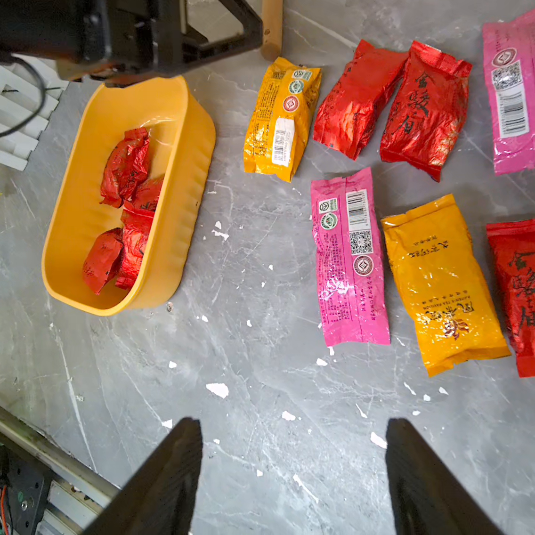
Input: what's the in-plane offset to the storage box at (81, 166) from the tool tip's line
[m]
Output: left by 0.250; up by 0.007
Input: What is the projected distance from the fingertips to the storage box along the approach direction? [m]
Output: 0.318
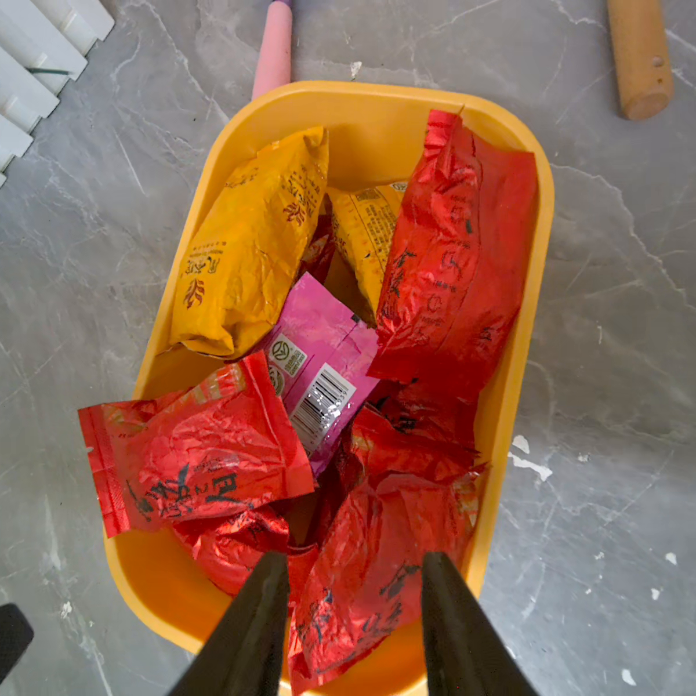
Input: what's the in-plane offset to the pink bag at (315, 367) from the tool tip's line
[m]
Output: left by 0.014; up by 0.009
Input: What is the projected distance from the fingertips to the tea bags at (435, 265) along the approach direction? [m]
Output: 0.073
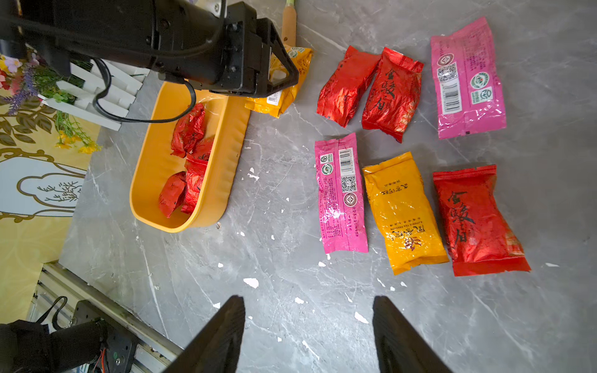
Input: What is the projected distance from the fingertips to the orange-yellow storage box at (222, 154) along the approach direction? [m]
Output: 0.232
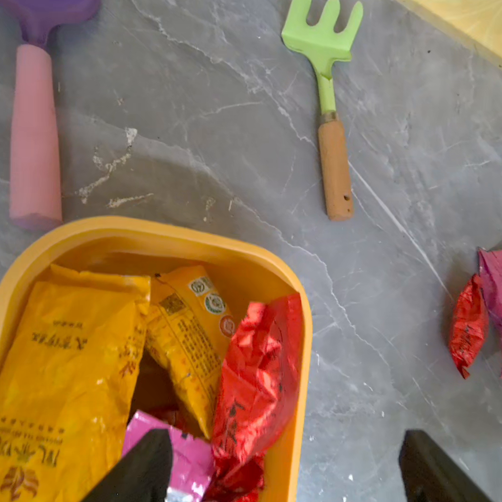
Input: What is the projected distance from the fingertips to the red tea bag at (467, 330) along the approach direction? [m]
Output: 0.192
